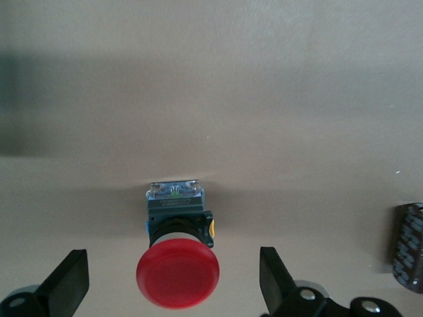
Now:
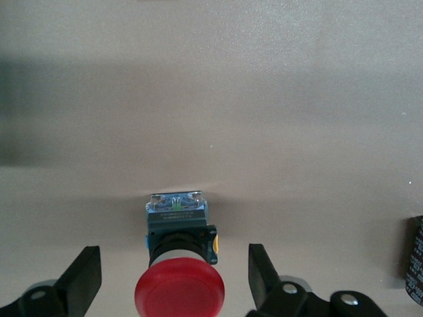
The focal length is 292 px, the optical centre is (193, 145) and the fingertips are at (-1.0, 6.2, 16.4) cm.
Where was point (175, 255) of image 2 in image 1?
[174, 237]
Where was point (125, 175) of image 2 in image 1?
[125, 165]
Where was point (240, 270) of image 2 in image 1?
[236, 253]
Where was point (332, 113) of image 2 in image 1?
[323, 105]
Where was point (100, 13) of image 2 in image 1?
[101, 10]
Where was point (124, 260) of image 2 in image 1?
[125, 245]
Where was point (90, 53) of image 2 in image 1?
[92, 48]
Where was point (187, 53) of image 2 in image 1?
[185, 48]
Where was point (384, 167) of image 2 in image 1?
[373, 158]
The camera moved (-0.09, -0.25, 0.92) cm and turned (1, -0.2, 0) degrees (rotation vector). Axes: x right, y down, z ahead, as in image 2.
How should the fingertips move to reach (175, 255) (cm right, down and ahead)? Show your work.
Same point in image 1: (174, 237)
Lens distortion: small, but the shift is too small to rely on once the turn is undone
Estimated depth ≈ 12.6 cm
Right of the camera = (x − centre x) × depth / focal length = (175 − 193) × 12.6 / 292 = -0.8 cm
Down from the camera = (y − centre y) × depth / focal length = (255 − 145) × 12.6 / 292 = 4.7 cm
From the fingertips = (right, down, depth) − fingertips = (-0.8, 4.7, 12.6) − (-1.0, 6.2, 16.4) = (0.2, -1.5, -3.8) cm
Is that point where the fingertips would close? maybe
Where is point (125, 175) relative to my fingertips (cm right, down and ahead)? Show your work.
Same point in image 1: (125, 165)
Lens distortion: small
Without the rotation = (125, 165) rotated by (-1, 0.2, 0) degrees = (126, 170)
Disparity in y = 170 − 175 = -5 px, too small to triangulate
Estimated depth ≈ 18.4 cm
Right of the camera = (x − centre x) × depth / focal length = (125 − 193) × 18.4 / 292 = -4.3 cm
Down from the camera = (y − centre y) × depth / focal length = (175 − 145) × 18.4 / 292 = 1.9 cm
From the fingertips = (right, down, depth) − fingertips = (-4.3, 1.9, 18.4) − (-1.0, 6.2, 16.4) = (-3.3, -4.3, 2.0) cm
Is that point where the fingertips would close? no
